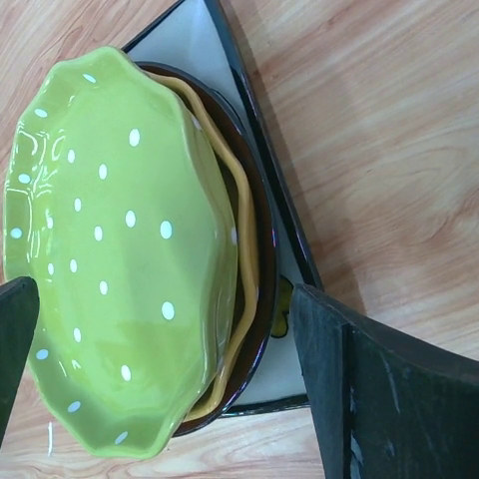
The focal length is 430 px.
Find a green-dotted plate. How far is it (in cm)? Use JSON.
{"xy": [120, 215], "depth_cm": 20.7}
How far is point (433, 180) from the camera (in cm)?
17.3
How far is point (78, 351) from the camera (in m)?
0.24
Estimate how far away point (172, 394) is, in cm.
18.0
